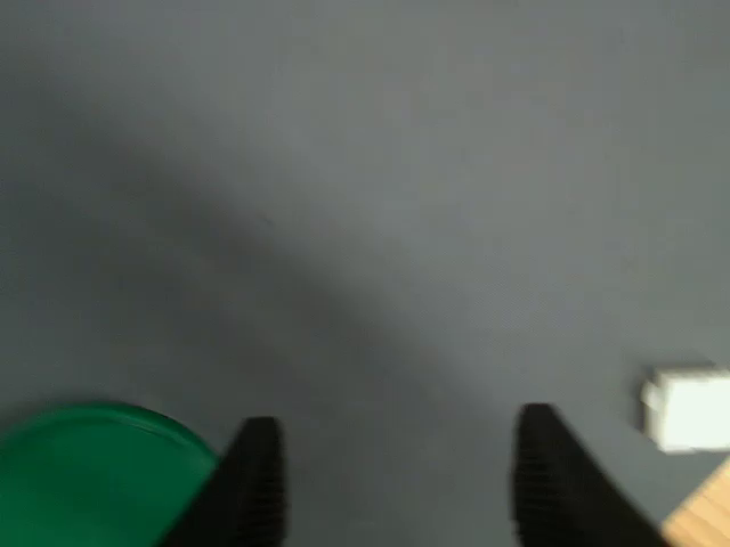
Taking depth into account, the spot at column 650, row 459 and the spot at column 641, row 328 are forty-seven millimetres apart.
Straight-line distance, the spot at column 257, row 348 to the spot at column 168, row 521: sixty-five millimetres.
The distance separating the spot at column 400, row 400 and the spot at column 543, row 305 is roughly fifty-five millimetres.
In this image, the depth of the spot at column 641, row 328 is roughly two hundred twenty-six millimetres.
